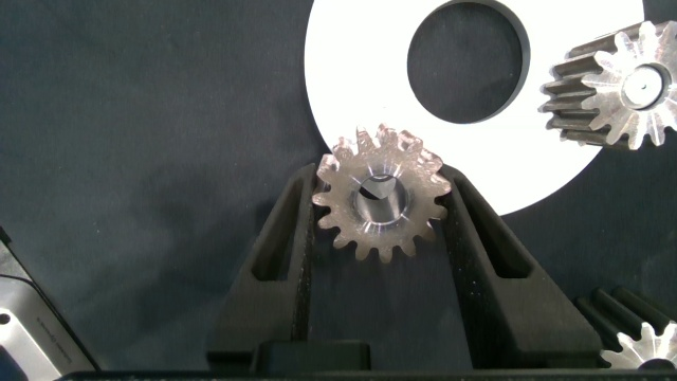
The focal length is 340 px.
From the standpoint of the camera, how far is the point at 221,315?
0.069 meters

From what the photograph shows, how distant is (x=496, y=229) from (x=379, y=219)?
3.4cm

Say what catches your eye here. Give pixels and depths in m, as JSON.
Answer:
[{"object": "smaller gear", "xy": [380, 198], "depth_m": 0.106}, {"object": "white disc", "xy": [349, 95], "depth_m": 0.147}]

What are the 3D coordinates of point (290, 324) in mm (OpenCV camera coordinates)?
(-10, 26, 67)

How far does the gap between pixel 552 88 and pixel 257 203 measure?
13.6 cm

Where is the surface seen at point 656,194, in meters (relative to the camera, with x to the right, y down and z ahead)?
(0.140, 0.001, 0.153)

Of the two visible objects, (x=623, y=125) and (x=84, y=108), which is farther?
(x=84, y=108)

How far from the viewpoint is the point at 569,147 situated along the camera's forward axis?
0.145 meters

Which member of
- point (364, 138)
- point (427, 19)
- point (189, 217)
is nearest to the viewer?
point (364, 138)

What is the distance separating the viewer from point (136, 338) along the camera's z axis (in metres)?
0.188

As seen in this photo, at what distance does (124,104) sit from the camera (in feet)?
0.527

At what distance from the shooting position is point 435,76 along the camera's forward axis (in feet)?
0.484

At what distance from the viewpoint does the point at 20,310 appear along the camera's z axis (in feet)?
0.801

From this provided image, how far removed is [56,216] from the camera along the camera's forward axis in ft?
0.576

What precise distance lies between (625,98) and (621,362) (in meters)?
0.108

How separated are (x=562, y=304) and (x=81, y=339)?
23.5cm

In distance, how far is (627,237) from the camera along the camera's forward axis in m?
0.158

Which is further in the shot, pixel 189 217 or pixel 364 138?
pixel 189 217
